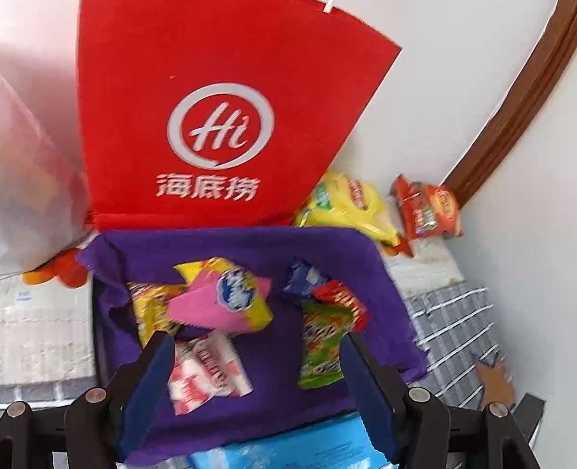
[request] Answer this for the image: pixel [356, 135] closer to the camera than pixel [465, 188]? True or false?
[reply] true
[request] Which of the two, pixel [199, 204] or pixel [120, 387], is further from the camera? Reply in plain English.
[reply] I think pixel [199, 204].
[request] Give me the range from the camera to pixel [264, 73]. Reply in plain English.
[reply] It's about 18.9 centimeters away.
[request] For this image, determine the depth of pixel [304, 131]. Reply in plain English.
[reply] Close to 24.3 centimeters.
